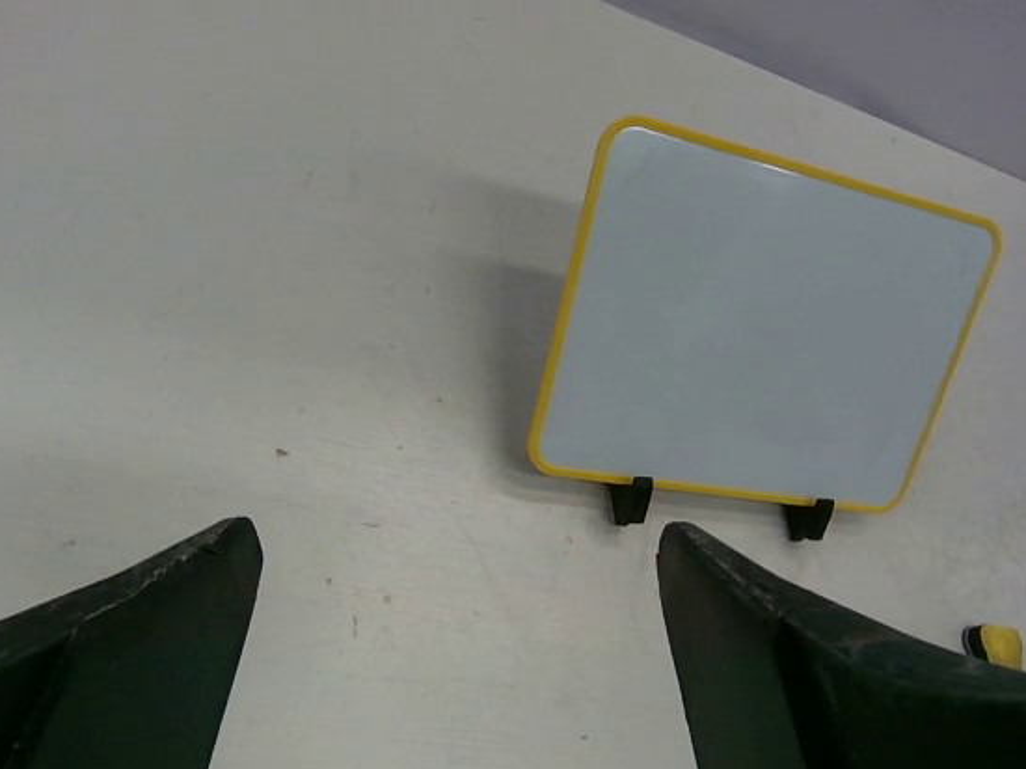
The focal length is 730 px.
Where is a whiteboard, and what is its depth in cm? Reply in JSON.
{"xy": [766, 317], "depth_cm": 45.5}
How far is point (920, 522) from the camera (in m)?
0.578
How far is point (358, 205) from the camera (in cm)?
49.9
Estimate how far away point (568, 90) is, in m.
0.602
